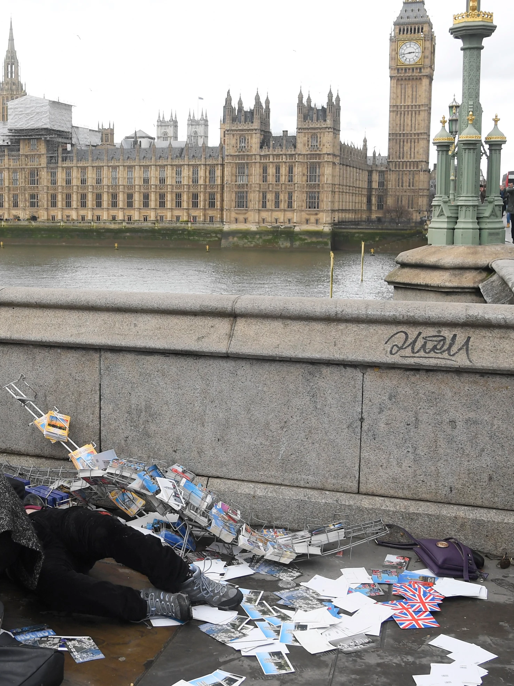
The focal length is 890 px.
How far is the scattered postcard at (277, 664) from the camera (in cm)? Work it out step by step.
Edges: (255, 655), (295, 671)
Real span ≈ 14.6 cm
Apparent span = sqrt((295 - 255)^2 + (671 - 655)^2) = 43 px
Depth = focal length * real span / apparent span = 890 * 14.6 / 43 = 302.2 cm
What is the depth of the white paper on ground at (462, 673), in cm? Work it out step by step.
Edges: (430, 669), (487, 674)
Real span ≈ 18.8 cm
Apparent span = sqrt((487 - 430)^2 + (674 - 669)^2) = 57 px
Depth = focal length * real span / apparent span = 890 * 18.8 / 57 = 293.5 cm
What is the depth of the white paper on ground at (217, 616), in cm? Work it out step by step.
Edges: (191, 608), (236, 617)
Real span ≈ 17.2 cm
Apparent span = sqrt((236 - 191)^2 + (617 - 608)^2) = 46 px
Depth = focal length * real span / apparent span = 890 * 17.2 / 46 = 332.8 cm
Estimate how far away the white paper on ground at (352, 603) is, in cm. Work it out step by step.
Edges: (332, 601), (376, 601)
Real span ≈ 17.2 cm
Apparent span = 376 - 332 = 44 px
Depth = focal length * real span / apparent span = 890 * 17.2 / 44 = 347.9 cm
